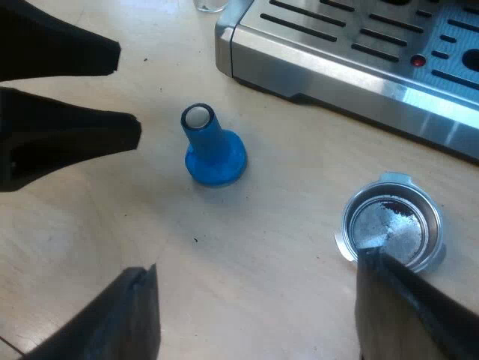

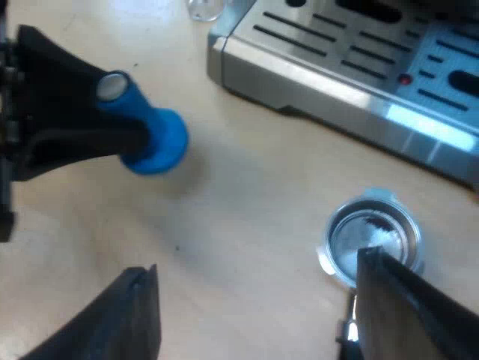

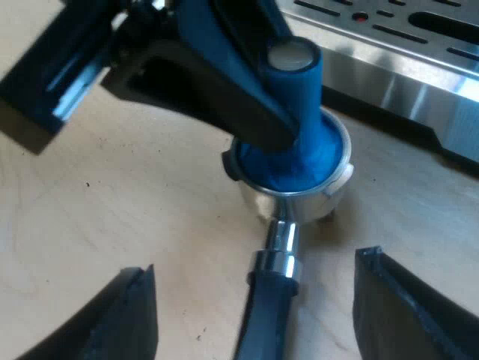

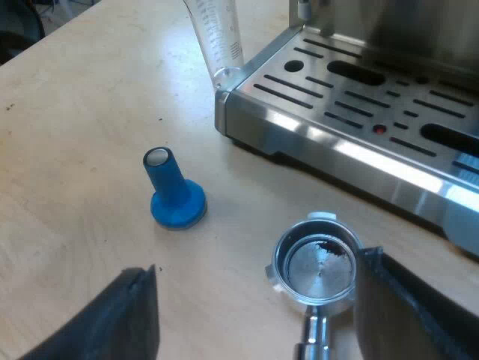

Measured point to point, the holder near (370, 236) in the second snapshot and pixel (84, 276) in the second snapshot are 0.22 m apart.
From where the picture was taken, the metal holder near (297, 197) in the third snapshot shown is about 0.21 m away.
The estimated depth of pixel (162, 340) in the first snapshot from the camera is 0.34 m.
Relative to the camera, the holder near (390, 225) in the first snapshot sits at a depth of 0.30 m.
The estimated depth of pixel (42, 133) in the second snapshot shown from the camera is 0.23 m.
